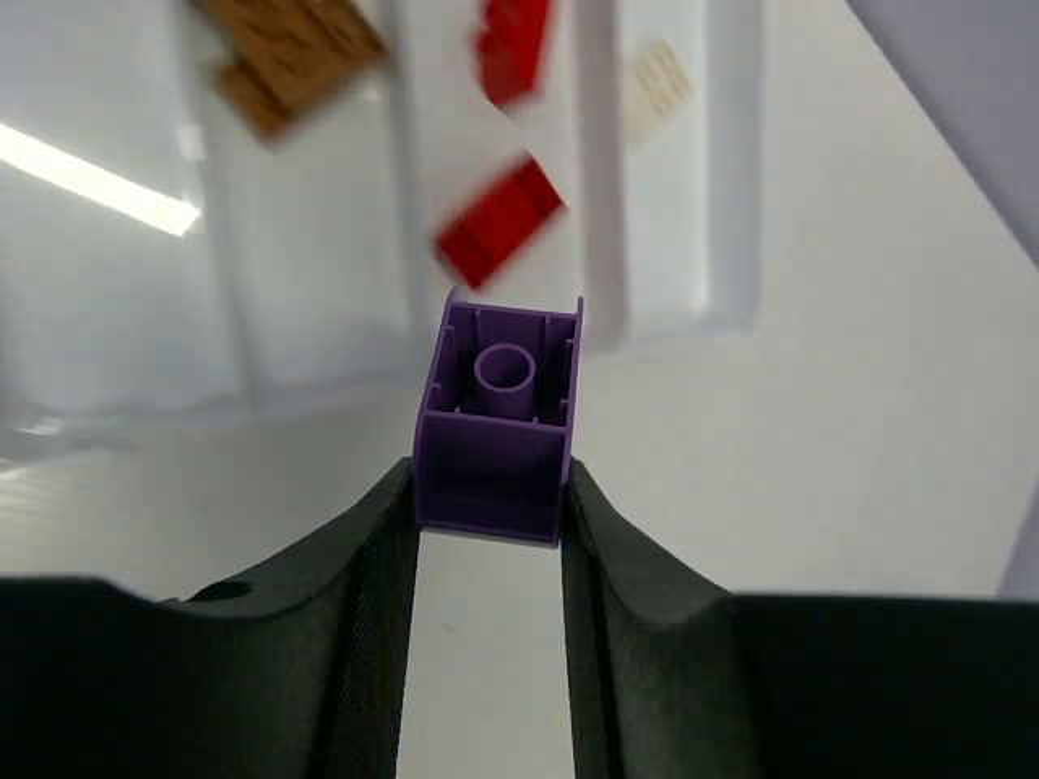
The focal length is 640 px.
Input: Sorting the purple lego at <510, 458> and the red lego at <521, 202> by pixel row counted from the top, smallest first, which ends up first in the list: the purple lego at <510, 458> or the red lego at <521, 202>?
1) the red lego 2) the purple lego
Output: 1) the red lego
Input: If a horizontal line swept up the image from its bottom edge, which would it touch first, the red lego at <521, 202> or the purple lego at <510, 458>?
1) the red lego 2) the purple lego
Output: 2) the purple lego
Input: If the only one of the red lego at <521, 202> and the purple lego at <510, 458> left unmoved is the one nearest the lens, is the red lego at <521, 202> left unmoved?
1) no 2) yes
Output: 1) no
